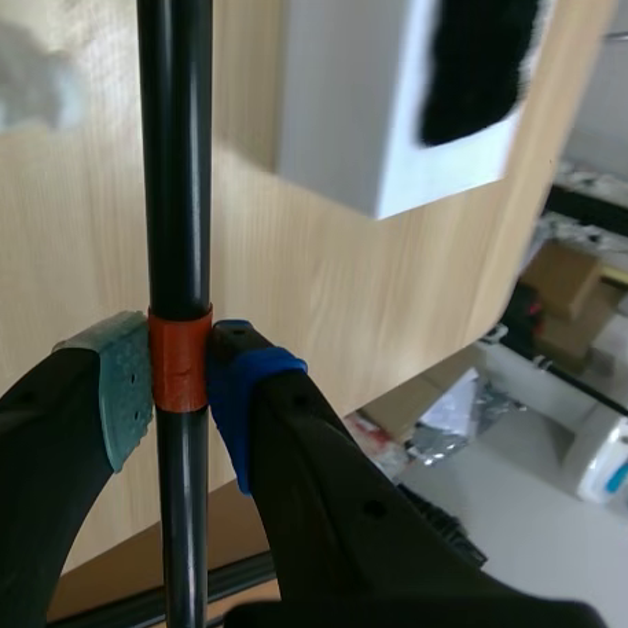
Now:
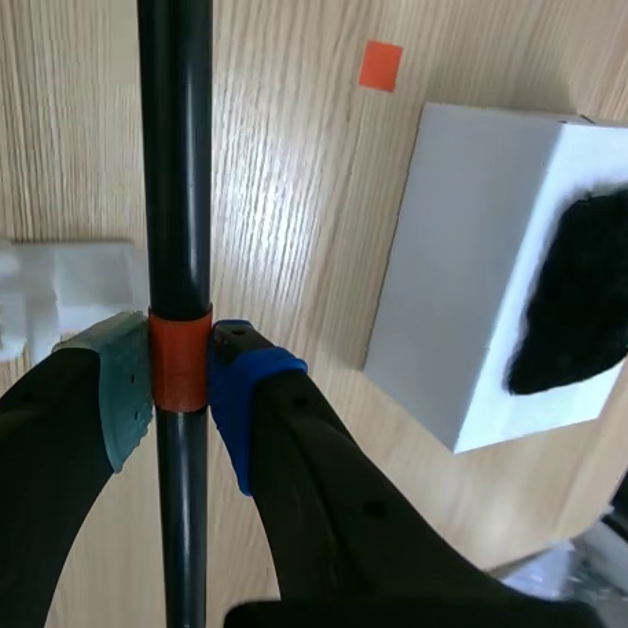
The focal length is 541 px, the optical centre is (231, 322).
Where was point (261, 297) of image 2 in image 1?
hidden
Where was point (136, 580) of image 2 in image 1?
hidden
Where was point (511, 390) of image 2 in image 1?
[425, 141]
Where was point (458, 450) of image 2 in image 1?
[382, 215]
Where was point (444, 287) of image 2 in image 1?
[346, 45]
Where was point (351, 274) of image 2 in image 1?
[248, 57]
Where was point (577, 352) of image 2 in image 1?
[481, 92]
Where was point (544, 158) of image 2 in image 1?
out of view
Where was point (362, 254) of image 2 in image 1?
[256, 33]
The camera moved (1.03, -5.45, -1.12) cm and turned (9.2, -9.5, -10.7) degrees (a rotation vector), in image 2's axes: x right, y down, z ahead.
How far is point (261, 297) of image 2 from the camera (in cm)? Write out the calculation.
Same point in image 1: hidden, so can't triangulate
Depth by eye ≈ 27.4 cm
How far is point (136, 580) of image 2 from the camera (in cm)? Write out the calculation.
Same point in image 1: hidden, so can't triangulate
Depth by eye ≈ 34.1 cm
